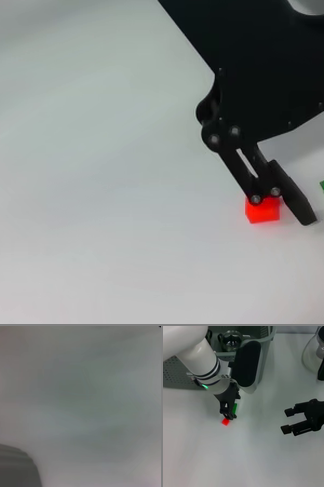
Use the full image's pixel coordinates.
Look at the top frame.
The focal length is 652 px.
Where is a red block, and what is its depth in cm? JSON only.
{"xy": [263, 209], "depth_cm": 34.0}
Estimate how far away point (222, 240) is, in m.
0.35
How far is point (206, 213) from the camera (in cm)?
36.6
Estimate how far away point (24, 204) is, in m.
0.44
